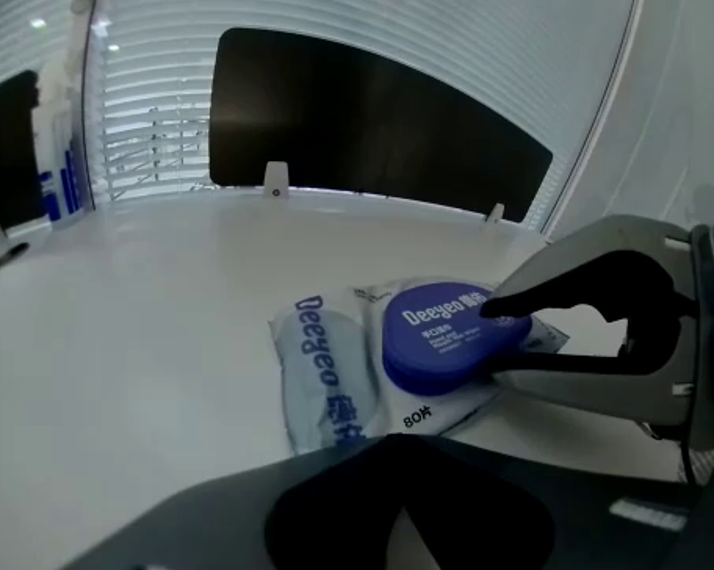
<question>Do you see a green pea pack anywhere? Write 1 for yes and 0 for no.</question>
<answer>0</answer>
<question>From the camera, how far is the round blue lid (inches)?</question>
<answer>Roughly 4.3 in.</answer>
